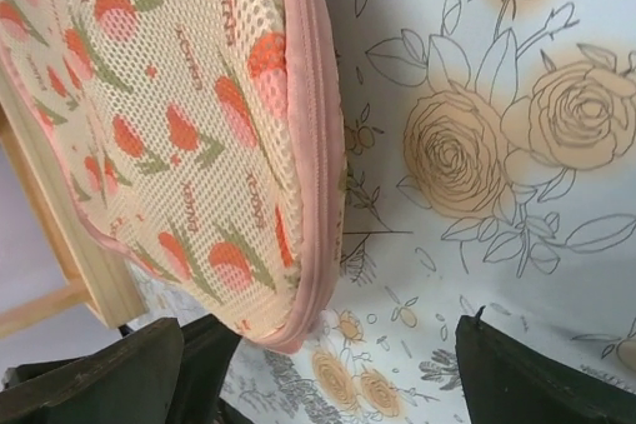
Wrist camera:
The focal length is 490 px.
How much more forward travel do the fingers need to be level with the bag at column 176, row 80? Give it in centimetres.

8.3

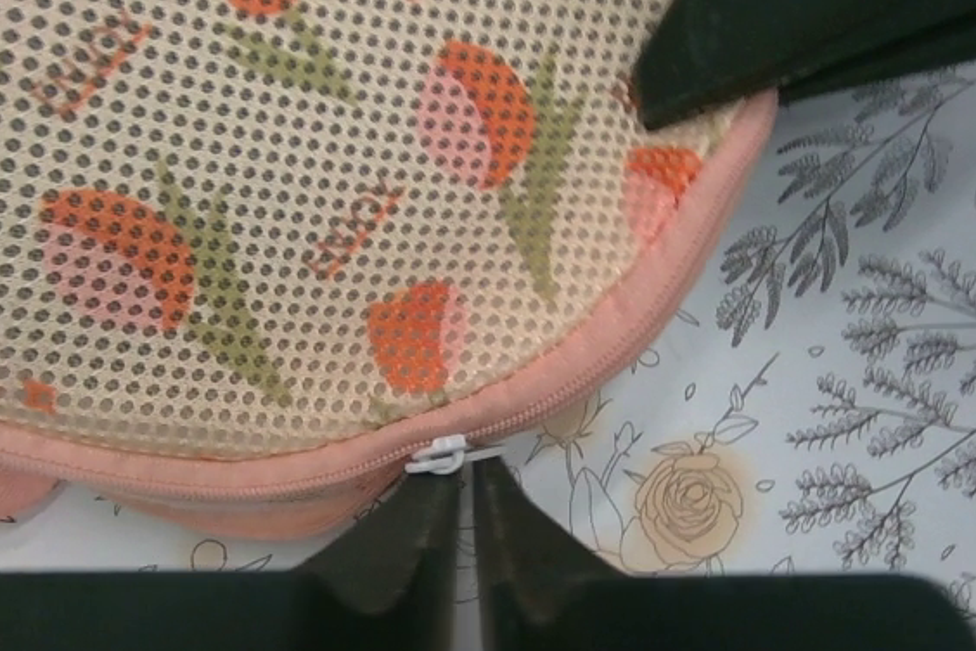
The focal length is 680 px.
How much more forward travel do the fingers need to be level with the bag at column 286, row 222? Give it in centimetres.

1.9

